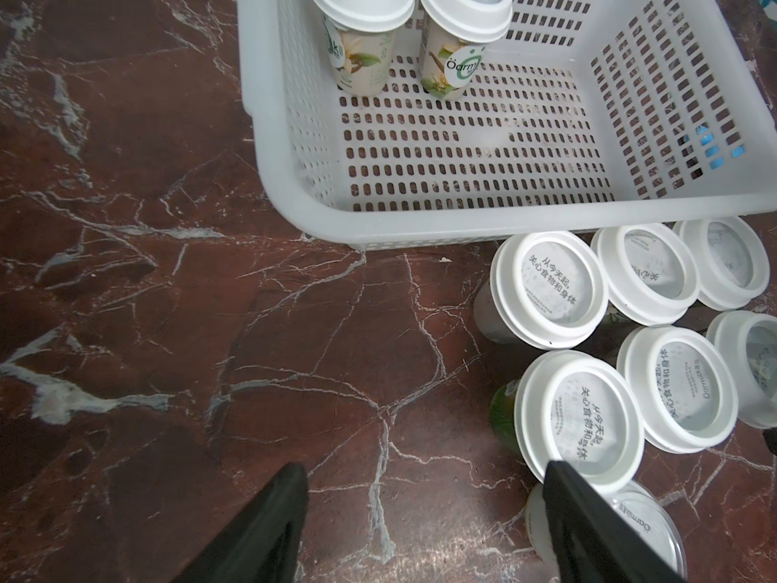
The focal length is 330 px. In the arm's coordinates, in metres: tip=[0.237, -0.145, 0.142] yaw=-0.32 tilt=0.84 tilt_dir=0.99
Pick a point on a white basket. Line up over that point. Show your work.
White basket: pixel (464, 224)
Going straight down, the gripper lands at: (370, 438)
Gap right in the picture ~ 0.025 m
Gap up in the picture ~ 0.095 m
Picture right, in the arm's axes = (cos(yaw), sin(yaw)) = (cos(-0.32), sin(-0.32)) = (0.949, -0.315)
Picture up, in the arm's axes = (-sin(yaw), cos(yaw)) = (0.315, 0.949)
Move = gap right * picture right + gap up * picture up = 0.025 * (0.949, -0.315) + 0.095 * (0.315, 0.949) = (0.054, 0.082) m
New position = tip + move = (0.237, -0.145) + (0.054, 0.082) = (0.291, -0.063) m
Length of the move = sqrt(0.054**2 + 0.082**2) = 0.098 m
Lined up before the move (within 0.02 m)? 0.098 >= 0.02, so no
